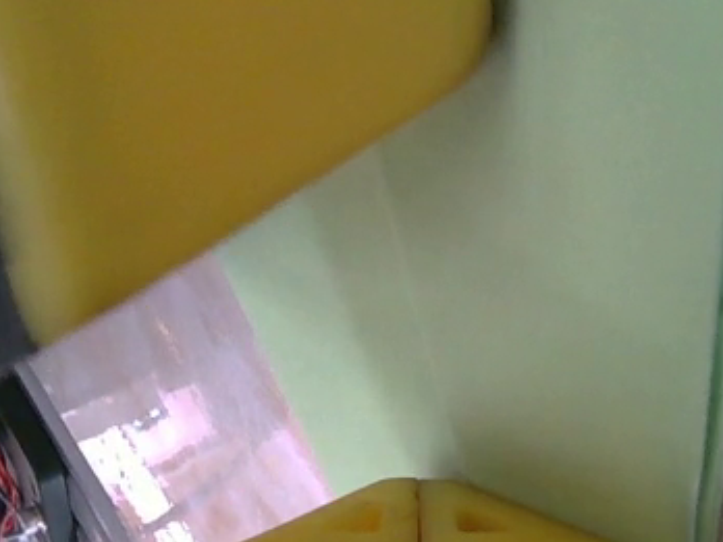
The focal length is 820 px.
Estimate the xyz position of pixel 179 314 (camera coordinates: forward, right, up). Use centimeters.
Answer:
(15.2, -3.3, -0.8)

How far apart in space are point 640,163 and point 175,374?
0.124 meters

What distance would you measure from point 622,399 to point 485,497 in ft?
0.074

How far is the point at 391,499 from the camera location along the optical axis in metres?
0.086

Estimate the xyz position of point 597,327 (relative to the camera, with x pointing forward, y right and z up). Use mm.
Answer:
(68, 20, -5)

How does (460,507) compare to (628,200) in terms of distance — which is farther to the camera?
(460,507)

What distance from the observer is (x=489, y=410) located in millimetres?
84

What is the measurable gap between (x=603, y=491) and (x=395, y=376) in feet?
0.097

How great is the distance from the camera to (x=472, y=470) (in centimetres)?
9.1

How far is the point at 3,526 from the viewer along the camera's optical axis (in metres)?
0.371

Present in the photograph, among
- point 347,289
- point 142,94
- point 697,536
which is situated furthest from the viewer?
point 347,289

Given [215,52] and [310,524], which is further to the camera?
[310,524]

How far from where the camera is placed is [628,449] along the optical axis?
0.070 m

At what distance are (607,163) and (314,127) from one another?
0.023 m

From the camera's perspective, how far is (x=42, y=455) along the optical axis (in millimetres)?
312

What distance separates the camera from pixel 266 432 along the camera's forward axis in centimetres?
13.6

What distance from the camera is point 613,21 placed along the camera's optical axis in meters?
0.056

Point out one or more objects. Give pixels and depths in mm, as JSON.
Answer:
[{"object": "paper", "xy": [620, 123], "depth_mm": 59}]
